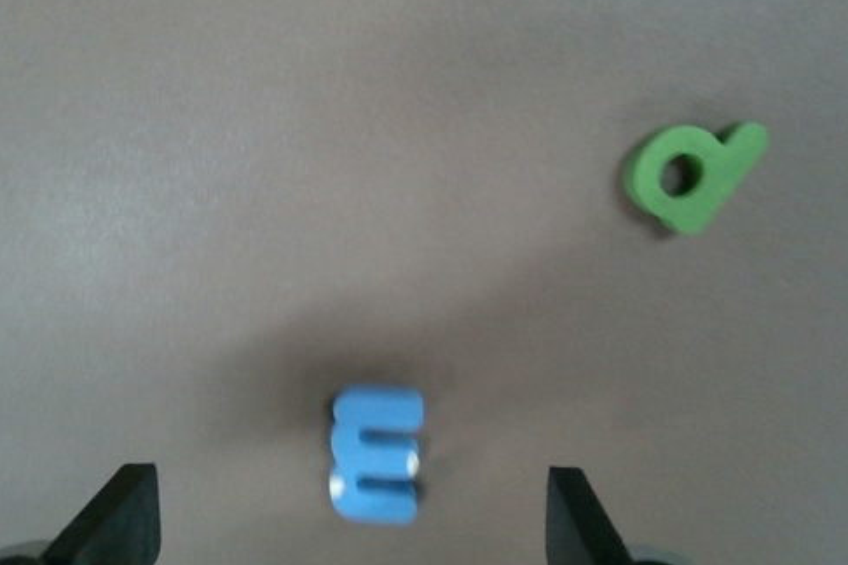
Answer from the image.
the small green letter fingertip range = 5 in
